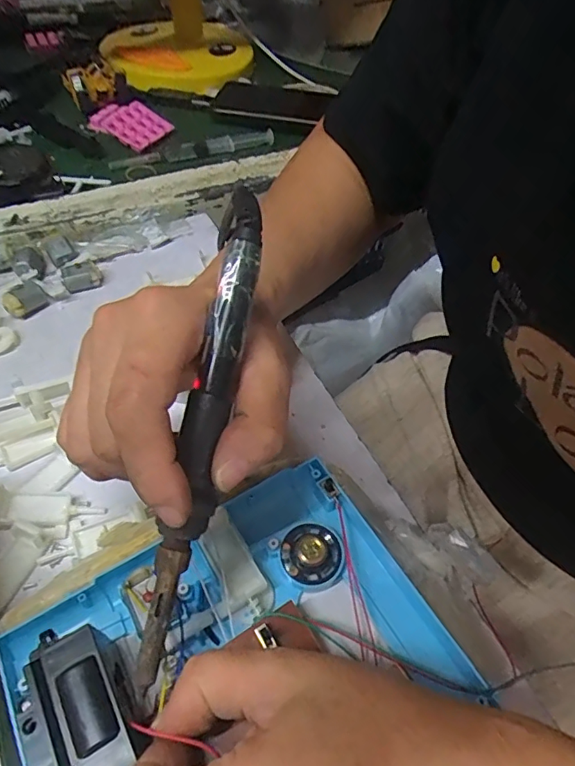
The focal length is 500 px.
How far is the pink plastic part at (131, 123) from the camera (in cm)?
53.3
